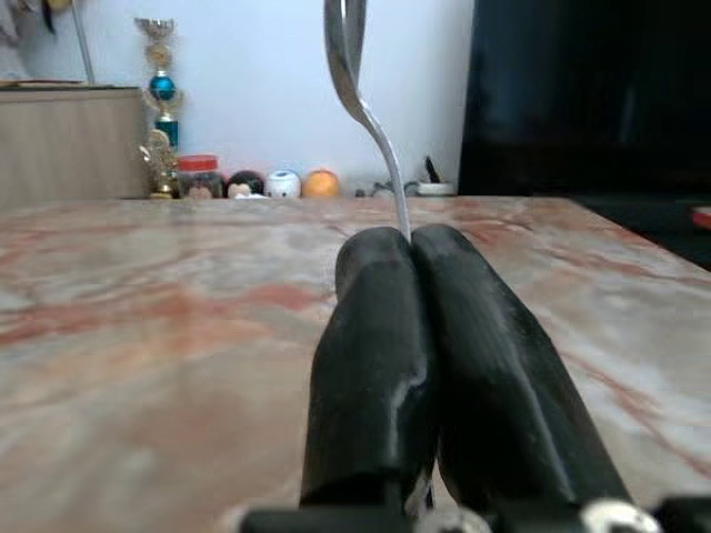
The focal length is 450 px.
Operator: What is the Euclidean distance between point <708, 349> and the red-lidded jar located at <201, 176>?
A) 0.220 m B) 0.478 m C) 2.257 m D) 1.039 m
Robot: D) 1.039 m
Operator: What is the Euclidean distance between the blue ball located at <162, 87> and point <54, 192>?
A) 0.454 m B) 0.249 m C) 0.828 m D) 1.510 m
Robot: A) 0.454 m
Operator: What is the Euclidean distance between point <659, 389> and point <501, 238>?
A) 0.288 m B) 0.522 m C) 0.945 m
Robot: A) 0.288 m
